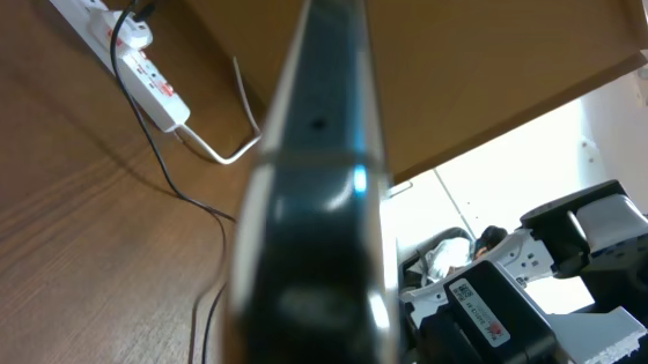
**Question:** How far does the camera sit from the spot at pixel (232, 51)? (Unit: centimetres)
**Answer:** 87.9 cm.

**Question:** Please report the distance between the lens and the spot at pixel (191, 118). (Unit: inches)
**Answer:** 23.6 in.

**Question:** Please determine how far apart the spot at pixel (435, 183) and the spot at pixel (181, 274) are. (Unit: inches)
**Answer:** 104.1 in.

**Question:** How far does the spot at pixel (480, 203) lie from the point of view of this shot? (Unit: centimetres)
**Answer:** 300.3 cm.

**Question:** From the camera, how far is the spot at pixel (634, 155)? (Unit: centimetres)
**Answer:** 275.6 cm.

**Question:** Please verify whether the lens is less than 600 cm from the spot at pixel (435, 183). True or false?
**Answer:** True.

